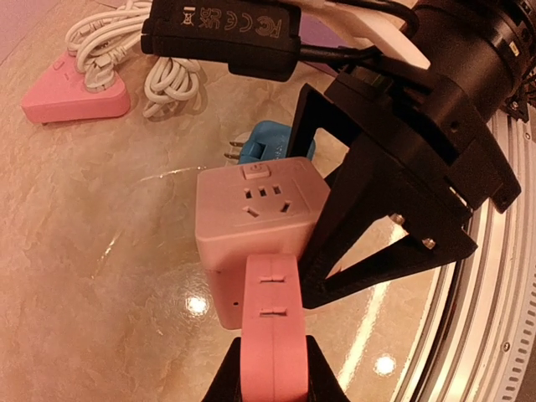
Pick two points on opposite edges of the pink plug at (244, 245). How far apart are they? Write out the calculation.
Physical span ≈ 4.1 cm
Edges: (199, 252), (309, 237)
Span in pixels = √((309 - 199)² + (252 - 237)²) = 111 px
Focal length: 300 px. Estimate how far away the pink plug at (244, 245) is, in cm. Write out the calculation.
Depth = focal length · physical span / span in pixels = 300 · 4.1 / 111 = 11.1 cm
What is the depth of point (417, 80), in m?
0.073
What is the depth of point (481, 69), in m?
0.079
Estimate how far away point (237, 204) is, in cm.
11.8
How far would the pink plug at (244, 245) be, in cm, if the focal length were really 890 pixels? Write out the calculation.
Depth = focal length · physical span / span in pixels = 890 · 4.1 / 111 = 32.9 cm
